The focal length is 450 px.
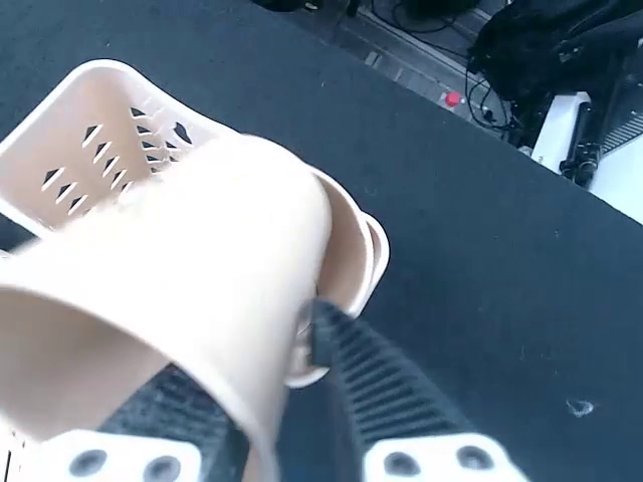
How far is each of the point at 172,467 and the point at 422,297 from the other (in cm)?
28.6

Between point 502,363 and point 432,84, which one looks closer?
point 502,363

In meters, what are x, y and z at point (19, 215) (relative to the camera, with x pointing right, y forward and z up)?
(-0.114, 0.165, 0.009)

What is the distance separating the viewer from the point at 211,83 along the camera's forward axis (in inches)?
14.02

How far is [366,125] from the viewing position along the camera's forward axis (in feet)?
1.224

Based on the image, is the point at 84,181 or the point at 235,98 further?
the point at 235,98

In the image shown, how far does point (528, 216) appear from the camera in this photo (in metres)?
0.381

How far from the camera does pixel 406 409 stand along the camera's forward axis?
0.089m

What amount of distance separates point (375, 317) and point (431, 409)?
0.807ft

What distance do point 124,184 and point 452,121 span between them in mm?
269

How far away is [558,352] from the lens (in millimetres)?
355

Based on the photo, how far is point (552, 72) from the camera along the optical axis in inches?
34.67

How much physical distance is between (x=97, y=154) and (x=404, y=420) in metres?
0.196

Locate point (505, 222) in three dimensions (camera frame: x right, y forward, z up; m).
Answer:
(0.143, 0.375, 0.016)

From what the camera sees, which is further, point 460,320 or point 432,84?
point 432,84

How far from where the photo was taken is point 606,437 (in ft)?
1.133

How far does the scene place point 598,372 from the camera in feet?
1.174

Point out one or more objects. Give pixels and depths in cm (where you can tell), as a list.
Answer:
- held cup [172, 291]
- basket [91, 132]: 20.4 cm
